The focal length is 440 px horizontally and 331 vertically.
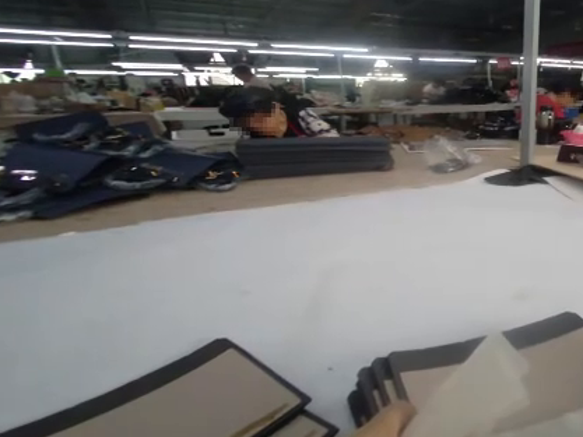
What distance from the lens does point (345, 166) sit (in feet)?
4.691

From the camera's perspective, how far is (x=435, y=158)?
135.2 centimetres

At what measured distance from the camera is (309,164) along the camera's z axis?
144.9cm

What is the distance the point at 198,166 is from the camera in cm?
139.2

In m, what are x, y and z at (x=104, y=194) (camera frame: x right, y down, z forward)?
(-0.386, -0.086, 1.241)

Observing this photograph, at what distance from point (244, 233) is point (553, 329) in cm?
62.2

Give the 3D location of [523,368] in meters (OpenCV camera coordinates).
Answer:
(0.128, 0.117, 0.241)

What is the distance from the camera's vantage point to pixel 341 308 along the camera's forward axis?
569 millimetres

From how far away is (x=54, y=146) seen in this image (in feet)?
4.696

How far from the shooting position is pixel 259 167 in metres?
1.457

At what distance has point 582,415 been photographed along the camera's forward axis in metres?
0.282

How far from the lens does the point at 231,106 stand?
187.9 centimetres

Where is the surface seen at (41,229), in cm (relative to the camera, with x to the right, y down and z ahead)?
(-42.5, 1.0, 108.6)
